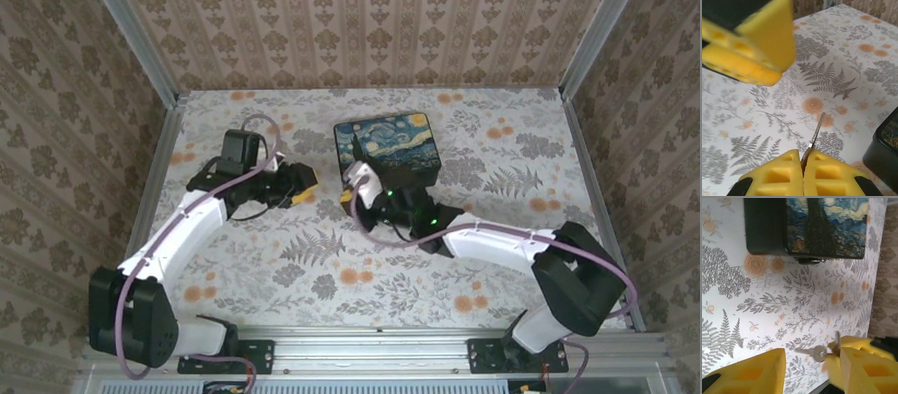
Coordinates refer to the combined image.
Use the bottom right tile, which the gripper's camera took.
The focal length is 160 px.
what's the side-to-side gap from the fingers to the dark catch seen at 809,260
Tell me briefly.
=> Approximately 0.5 cm left.
What advance is still needed to bring the fingertips level with the dark catch seen at 809,260? Answer in a sentence.
=> It's 22.4 cm.
